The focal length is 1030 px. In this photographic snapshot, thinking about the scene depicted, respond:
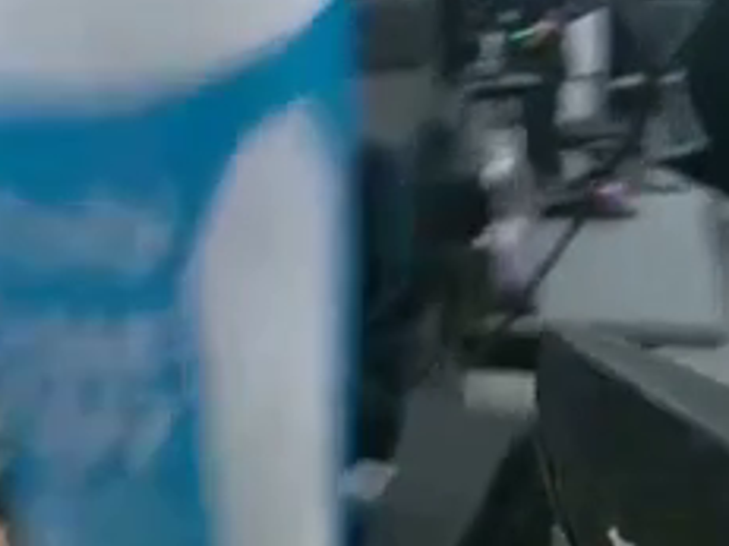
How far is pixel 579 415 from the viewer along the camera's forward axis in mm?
102

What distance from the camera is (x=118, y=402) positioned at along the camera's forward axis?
134 mm

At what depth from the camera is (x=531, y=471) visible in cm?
22.7

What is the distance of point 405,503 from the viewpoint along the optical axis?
20.2 centimetres

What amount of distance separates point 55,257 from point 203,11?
3.5cm

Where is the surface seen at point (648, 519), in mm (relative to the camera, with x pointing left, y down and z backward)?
(-22, 20, -93)

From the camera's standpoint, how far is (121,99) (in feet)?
0.35

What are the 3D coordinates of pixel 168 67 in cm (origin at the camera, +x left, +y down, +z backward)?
(2.1, -2.2, -10.7)

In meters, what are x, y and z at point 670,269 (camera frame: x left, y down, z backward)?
(-0.297, -0.007, -1.117)

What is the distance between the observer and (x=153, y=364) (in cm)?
13.1

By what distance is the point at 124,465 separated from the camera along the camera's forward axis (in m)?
0.14

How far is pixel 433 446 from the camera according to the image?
0.712 feet

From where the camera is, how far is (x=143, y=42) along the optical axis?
105 millimetres

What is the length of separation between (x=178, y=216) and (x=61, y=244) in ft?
0.05
